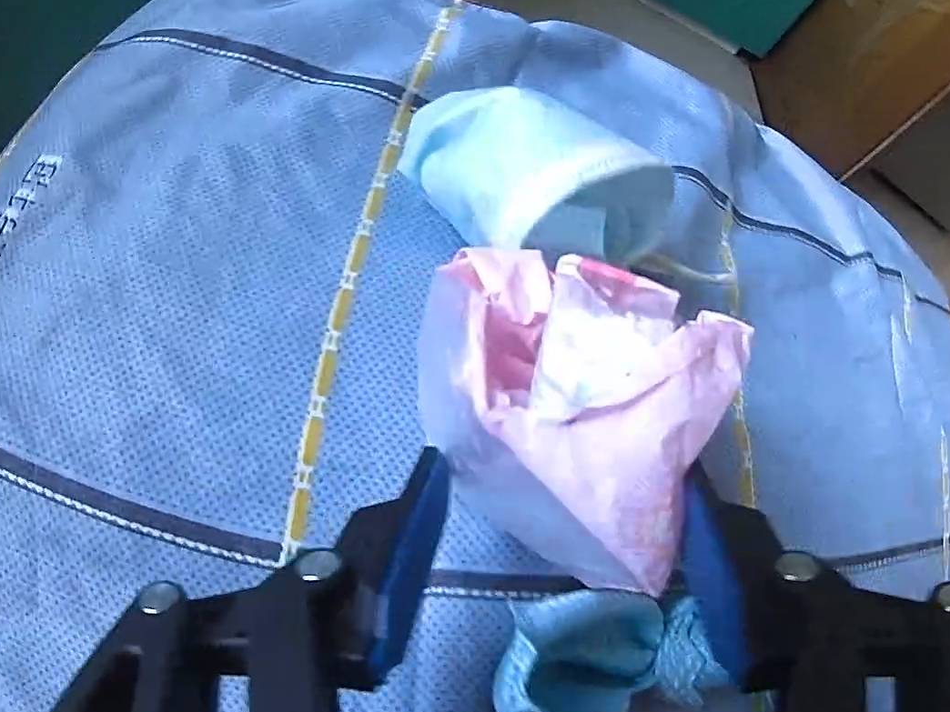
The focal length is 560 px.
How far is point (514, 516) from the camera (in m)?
0.121
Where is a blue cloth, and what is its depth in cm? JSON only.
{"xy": [78, 424], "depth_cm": 11.0}
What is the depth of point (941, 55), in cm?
84.7
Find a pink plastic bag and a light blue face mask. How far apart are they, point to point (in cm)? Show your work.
Pink plastic bag: pixel (569, 403), depth ≈ 10.8 cm
Light blue face mask: pixel (519, 169), depth ≈ 15.2 cm
Gap in the image plane ≈ 6.0 cm
Depth gap = 15.2 - 10.8 = 4.4 cm
Total distance = √(gap in the image plane² + depth gap²) = √(6.0² + 4.4²) = 7.4 cm
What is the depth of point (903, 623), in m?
0.063
